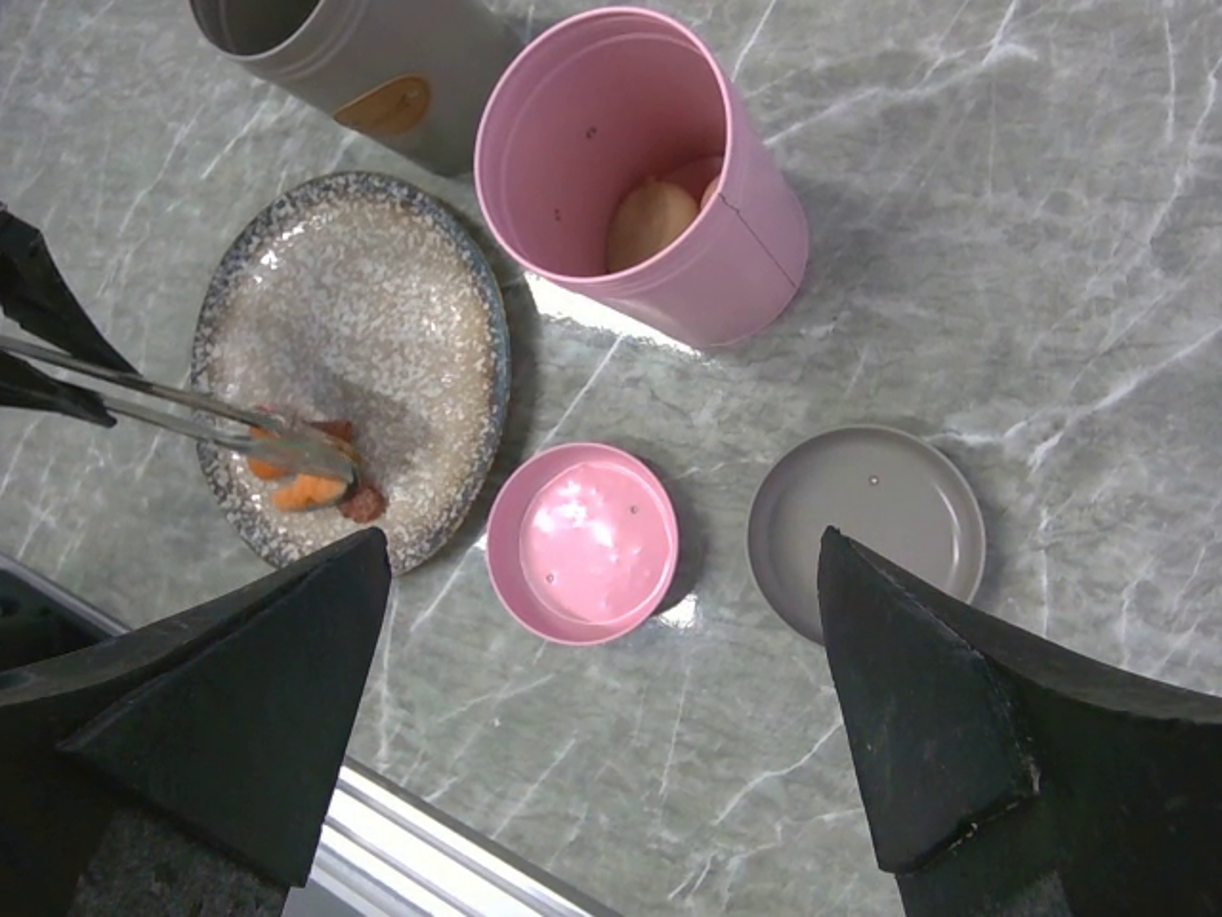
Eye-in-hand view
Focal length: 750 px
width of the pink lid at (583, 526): 10.9 cm.
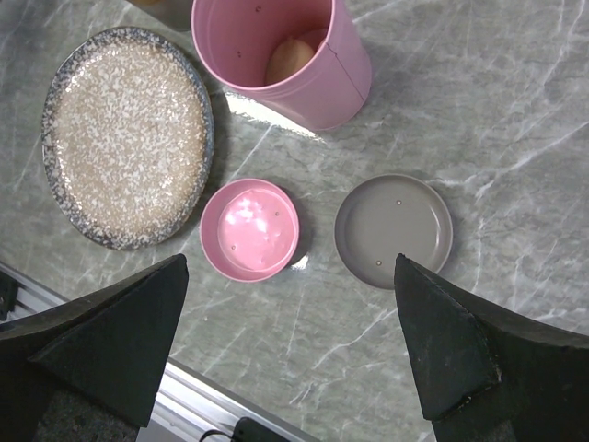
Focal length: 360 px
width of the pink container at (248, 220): 11.0 cm.
